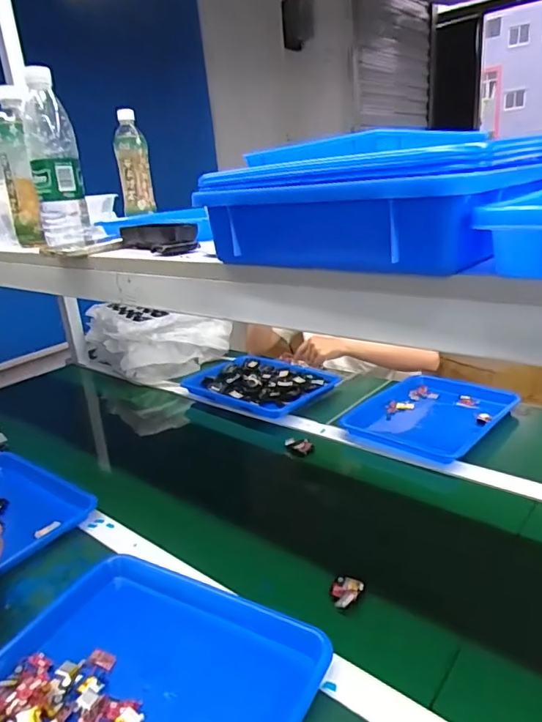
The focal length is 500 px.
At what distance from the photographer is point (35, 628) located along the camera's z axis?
57.7 cm

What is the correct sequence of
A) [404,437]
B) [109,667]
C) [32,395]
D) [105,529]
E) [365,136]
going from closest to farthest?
[365,136], [109,667], [105,529], [404,437], [32,395]

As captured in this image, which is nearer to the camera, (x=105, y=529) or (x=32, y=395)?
(x=105, y=529)

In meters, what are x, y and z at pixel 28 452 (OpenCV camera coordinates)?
(-0.702, 0.267, 1.456)

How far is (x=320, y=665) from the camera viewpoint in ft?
1.61

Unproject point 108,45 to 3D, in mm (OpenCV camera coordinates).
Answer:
(-547, -1061, 1685)

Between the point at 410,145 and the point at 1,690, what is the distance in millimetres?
650

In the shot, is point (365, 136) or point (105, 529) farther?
point (105, 529)

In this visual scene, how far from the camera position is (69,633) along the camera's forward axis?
1.921 ft

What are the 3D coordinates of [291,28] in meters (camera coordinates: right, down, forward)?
(0.100, -1.651, 2.495)

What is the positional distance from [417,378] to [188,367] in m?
0.58

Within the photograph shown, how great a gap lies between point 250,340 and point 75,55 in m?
1.05

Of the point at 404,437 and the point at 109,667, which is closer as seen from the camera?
the point at 109,667

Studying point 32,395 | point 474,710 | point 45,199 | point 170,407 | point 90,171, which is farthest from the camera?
point 90,171

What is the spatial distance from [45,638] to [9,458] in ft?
1.44

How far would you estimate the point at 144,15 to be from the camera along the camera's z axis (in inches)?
72.15

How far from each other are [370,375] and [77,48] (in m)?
1.35

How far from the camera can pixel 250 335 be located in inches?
54.66

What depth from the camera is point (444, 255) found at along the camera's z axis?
1.062ft

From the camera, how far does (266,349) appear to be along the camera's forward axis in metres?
1.40

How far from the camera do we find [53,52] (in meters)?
1.45

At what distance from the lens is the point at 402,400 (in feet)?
3.48

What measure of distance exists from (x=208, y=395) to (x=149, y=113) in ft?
4.37
